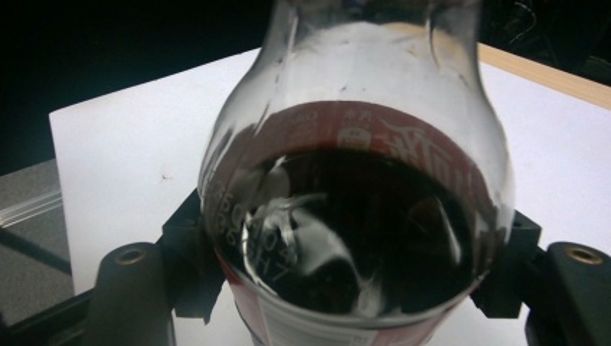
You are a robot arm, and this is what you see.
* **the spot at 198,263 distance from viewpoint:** 2.8 inches
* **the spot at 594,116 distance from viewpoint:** 12.7 inches
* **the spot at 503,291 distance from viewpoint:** 3.0 inches
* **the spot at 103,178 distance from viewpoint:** 11.6 inches
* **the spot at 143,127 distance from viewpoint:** 13.7 inches
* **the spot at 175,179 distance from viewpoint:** 11.3 inches
